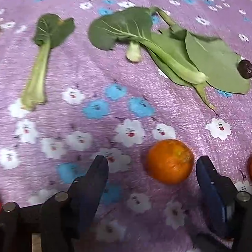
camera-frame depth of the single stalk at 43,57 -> 0.181 meters
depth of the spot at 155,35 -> 0.210 meters
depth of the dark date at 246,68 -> 0.193 meters
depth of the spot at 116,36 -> 0.199 meters
